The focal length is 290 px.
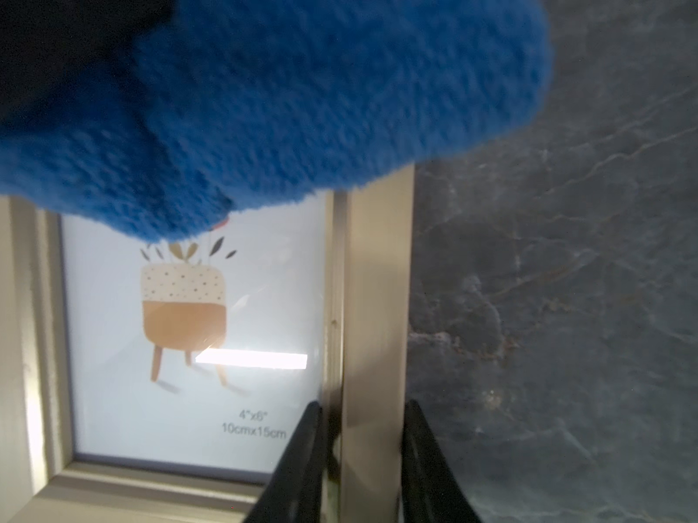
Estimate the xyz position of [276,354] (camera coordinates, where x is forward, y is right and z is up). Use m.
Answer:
(0.104, -0.025, -0.030)

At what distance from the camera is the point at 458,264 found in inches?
3.71

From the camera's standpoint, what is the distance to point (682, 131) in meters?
0.08

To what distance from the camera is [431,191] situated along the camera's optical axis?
9.3 cm

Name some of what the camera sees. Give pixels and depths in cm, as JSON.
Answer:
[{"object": "grey veined tabletop", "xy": [593, 270], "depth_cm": 8.8}]

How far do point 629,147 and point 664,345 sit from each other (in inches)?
2.25

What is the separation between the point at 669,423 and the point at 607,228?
0.196 ft

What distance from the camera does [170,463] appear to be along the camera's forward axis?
112mm

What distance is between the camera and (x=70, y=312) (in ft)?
0.35

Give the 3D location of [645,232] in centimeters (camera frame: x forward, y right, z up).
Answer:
(8.6, 8.9, 0.8)

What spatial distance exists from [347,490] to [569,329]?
8.1 centimetres

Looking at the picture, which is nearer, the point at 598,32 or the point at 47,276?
the point at 598,32

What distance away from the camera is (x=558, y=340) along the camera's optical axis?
0.09 metres

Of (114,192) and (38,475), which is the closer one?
(114,192)

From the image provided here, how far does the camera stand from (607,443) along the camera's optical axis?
0.09m

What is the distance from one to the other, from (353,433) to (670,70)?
0.432ft

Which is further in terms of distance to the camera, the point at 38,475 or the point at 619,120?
the point at 38,475

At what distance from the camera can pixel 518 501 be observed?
0.321 ft
